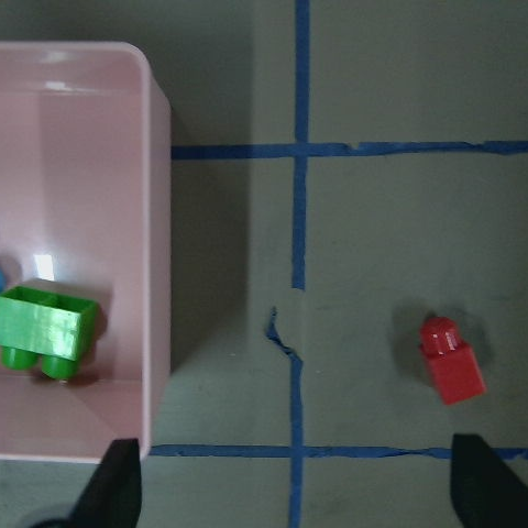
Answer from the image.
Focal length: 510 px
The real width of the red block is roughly 3.3 cm.
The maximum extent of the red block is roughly 6.1 cm.
